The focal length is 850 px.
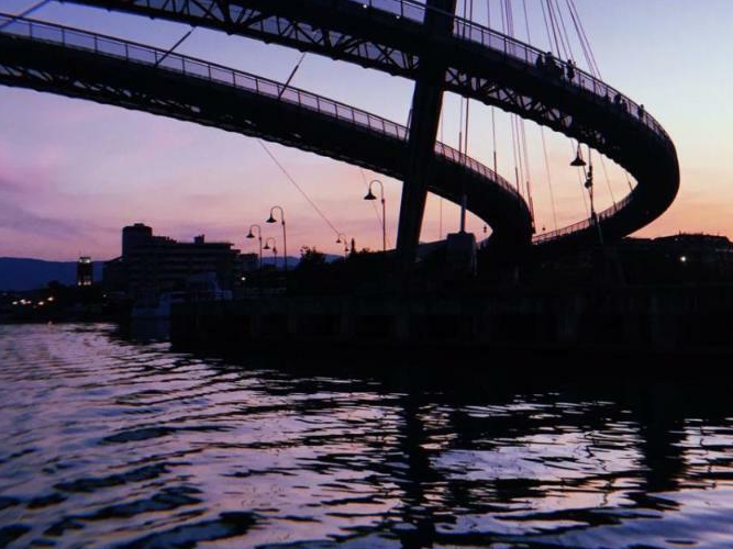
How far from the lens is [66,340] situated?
236 feet

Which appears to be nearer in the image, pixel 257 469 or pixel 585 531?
pixel 585 531

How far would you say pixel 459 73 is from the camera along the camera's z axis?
4601cm

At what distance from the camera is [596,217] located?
6896 cm

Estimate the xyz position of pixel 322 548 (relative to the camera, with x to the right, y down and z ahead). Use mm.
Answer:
(-380, 2531, 8150)

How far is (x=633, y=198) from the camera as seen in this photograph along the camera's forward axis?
69.0m

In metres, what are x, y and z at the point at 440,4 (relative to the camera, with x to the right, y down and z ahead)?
(3.88, -14.23, 44.00)

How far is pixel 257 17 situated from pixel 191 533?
1456 inches

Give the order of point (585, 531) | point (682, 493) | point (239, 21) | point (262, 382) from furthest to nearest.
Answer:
point (239, 21) → point (262, 382) → point (682, 493) → point (585, 531)

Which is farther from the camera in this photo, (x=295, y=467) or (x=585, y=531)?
(x=295, y=467)

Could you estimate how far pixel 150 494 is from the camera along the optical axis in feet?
35.8

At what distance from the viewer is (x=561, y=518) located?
888cm

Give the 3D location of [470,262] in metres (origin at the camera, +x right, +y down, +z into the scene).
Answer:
(6.46, -0.72, 51.92)

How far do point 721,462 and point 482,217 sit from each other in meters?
66.7

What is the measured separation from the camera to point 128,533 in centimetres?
903

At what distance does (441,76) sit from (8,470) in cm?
3585

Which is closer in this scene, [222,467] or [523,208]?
[222,467]

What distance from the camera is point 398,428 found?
1651 cm

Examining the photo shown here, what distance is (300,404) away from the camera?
70.1ft

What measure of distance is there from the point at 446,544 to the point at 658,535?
2060 millimetres

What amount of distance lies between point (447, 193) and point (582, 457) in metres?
57.8

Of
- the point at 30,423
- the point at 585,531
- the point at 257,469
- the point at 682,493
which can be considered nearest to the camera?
the point at 585,531

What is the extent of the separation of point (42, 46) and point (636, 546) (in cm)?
4648
